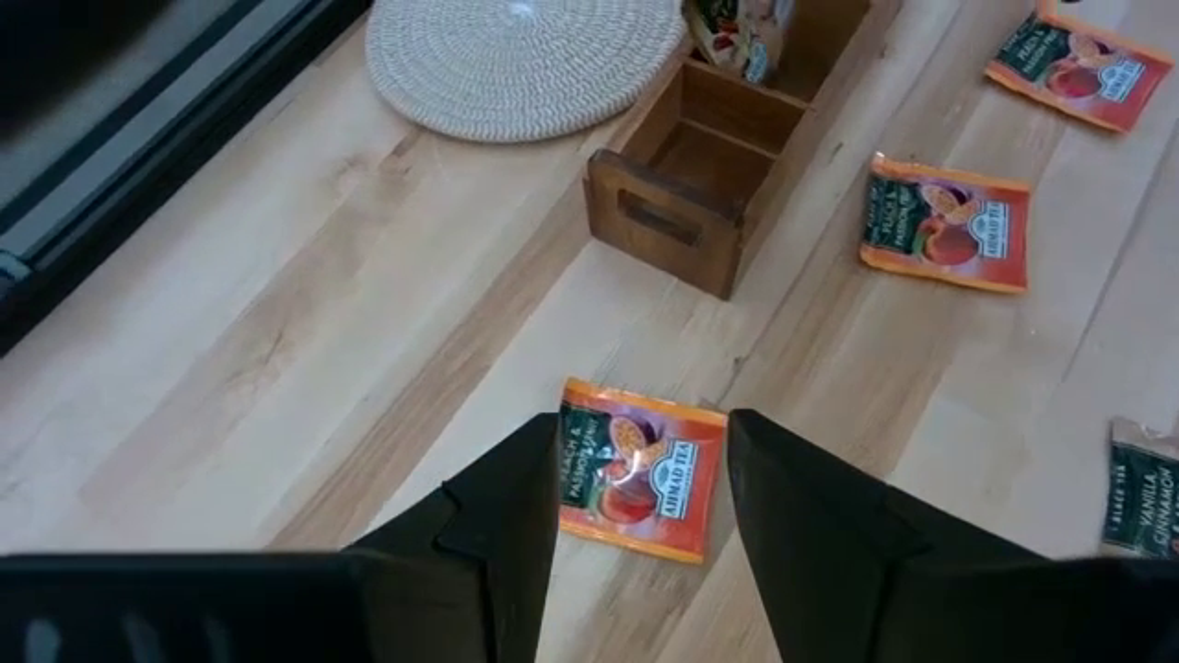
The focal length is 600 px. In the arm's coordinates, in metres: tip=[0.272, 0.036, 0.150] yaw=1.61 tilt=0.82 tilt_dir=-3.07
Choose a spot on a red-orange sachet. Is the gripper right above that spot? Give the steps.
Red-orange sachet: at (640, 468)
Going straight down, the gripper lands at: (633, 549)
Error right in the picture: about 0.003 m
Error up in the picture: about 0.032 m
Picture right, in the arm's axes = (cos(yaw), sin(yaw)) = (cos(1.61), sin(1.61)) = (-0.039, 0.999)
Picture up, in the arm's axes = (-sin(yaw), cos(yaw)) = (-0.999, -0.039)
Move = error right * picture right + error up * picture up = 0.003 * (-0.039, 0.999) + 0.032 * (-0.999, -0.039) = (-0.032, 0.002) m
New position = tip + move = (0.272, 0.036) + (-0.032, 0.002) = (0.240, 0.038) m
Distance to move = sqrt((-0.032)^2 + 0.002^2) = 0.032 m
Lined up (within 0.02 m)? 0.032 >= 0.02, so no
